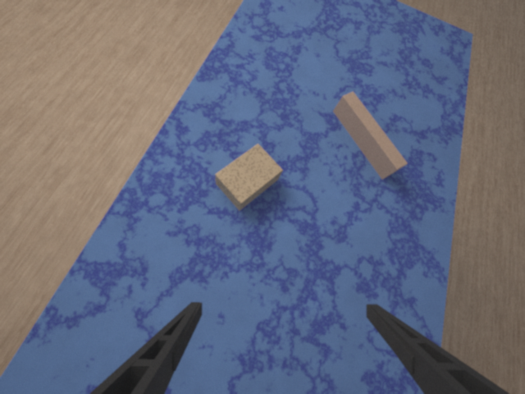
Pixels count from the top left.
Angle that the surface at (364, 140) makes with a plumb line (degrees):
0
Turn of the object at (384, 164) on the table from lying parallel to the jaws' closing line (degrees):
59
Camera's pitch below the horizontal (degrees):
69
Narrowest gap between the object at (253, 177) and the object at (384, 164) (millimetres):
163
